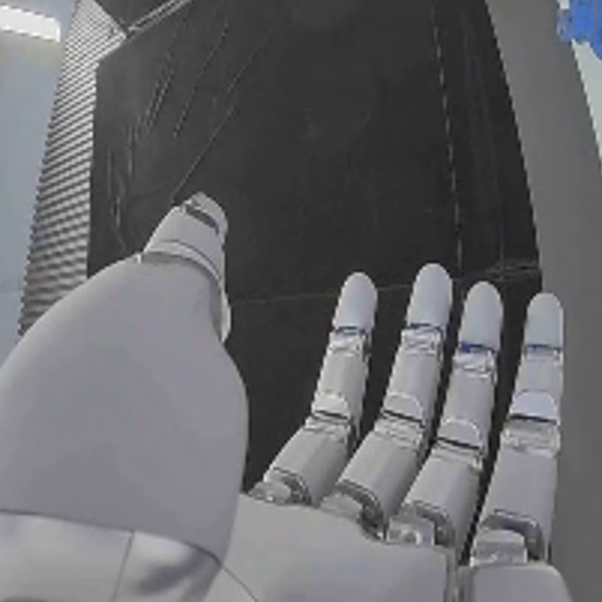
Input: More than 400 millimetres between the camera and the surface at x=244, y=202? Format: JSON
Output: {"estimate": true}
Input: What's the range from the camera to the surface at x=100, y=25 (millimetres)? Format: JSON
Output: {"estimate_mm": 1579}
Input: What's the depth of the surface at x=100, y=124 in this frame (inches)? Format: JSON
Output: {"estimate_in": 58.4}
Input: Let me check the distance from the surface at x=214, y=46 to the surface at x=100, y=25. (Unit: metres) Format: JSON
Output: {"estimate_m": 0.873}
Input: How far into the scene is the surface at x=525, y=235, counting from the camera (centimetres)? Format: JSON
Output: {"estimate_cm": 68.4}
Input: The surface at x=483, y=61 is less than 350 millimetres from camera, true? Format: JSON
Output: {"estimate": false}
